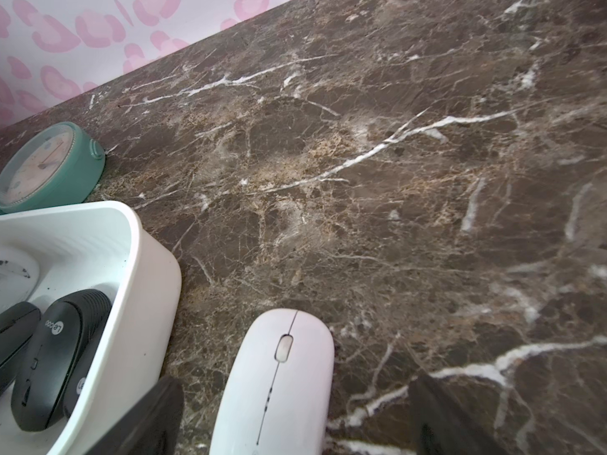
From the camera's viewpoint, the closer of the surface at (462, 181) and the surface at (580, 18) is the surface at (462, 181).
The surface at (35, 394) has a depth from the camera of 19.0cm.
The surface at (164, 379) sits 8.8cm from the camera.
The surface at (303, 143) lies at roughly 26.8cm from the camera.
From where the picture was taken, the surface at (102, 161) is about 34.4cm away.
